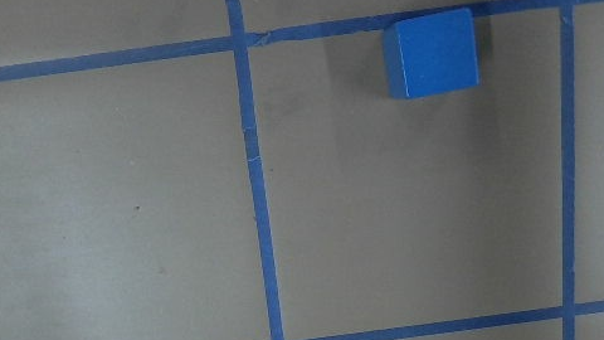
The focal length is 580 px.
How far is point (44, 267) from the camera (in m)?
0.455
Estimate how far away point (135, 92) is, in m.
0.426
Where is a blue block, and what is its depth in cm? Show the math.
Position in the image: (430, 51)
Endpoints: (424, 16), (438, 92)
Span in the image = sqrt((438 - 424)^2 + (92 - 16)^2) = 77 px
True span: about 4.8 cm
Depth = focal length * true span / span in the image = 580 * 4.8 / 77 = 36.2 cm
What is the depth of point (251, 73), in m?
0.426
